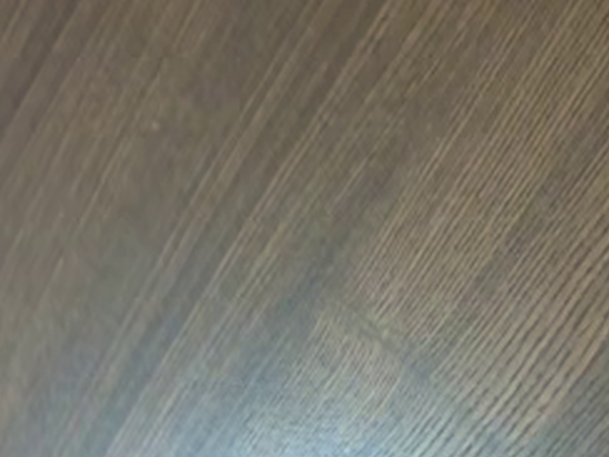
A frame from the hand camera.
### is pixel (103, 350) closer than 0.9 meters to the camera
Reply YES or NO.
YES

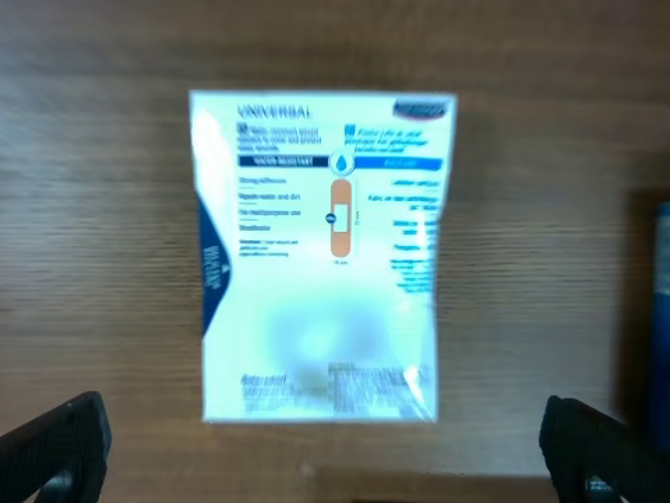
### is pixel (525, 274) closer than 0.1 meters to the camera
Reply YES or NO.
NO

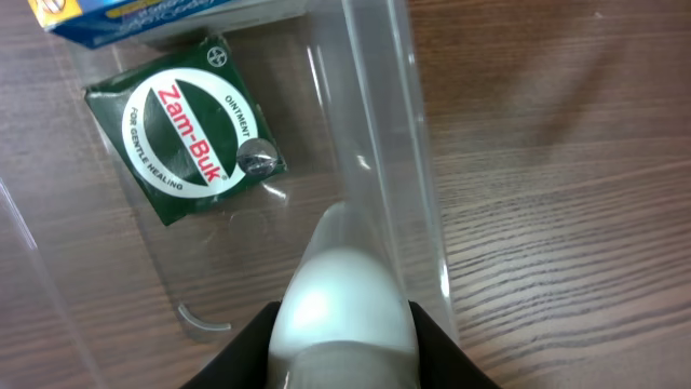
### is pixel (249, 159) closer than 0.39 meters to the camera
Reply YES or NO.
YES

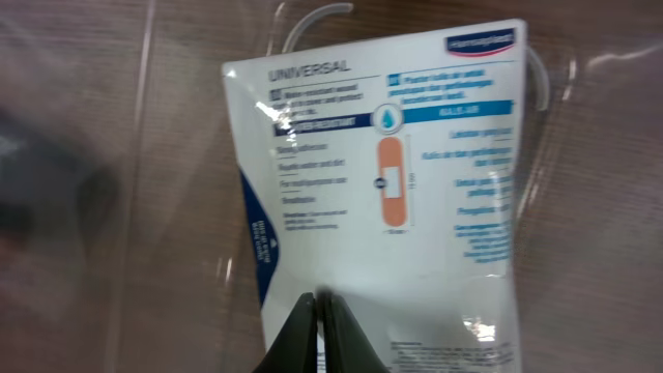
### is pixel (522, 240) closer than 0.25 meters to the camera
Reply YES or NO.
YES

